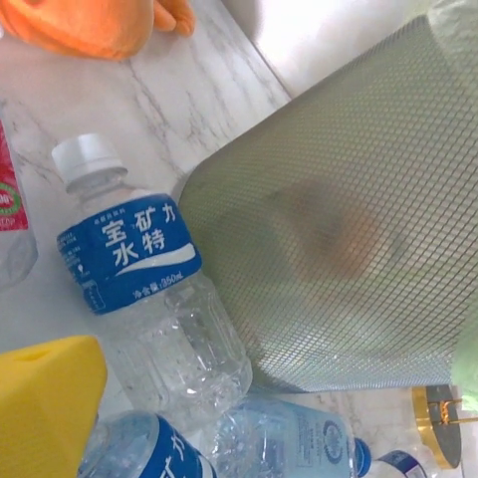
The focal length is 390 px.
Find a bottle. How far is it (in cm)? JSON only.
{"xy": [171, 344], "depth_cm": 19.6}
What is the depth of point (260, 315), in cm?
23.0
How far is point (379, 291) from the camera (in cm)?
18.7
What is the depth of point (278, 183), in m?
0.219
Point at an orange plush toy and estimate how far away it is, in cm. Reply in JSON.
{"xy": [101, 29], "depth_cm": 20.8}
